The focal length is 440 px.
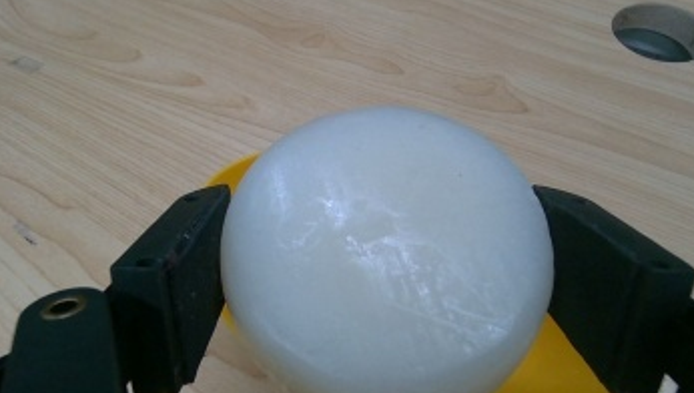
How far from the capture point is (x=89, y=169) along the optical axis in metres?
0.217

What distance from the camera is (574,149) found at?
0.205m

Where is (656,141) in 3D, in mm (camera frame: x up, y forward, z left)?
(26, 204, -145)

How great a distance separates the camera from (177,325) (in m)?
0.069

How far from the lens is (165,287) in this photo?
66mm

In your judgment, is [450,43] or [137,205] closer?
[137,205]

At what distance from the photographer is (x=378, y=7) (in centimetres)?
27.0

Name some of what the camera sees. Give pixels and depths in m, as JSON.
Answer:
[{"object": "white ball", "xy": [386, 263], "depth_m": 0.072}]

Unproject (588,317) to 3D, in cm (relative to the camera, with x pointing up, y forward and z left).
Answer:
(-2.2, 7.8, -4.3)

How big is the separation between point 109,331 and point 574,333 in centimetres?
7.9

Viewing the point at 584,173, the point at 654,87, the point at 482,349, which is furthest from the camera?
the point at 654,87

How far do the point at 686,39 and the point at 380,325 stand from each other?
282 millimetres

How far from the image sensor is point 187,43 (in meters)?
0.264

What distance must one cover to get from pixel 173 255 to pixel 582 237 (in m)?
0.072

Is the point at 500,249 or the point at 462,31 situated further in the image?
the point at 462,31

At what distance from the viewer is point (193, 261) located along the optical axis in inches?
2.92

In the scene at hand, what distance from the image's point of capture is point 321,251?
0.074m

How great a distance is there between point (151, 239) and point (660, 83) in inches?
9.95
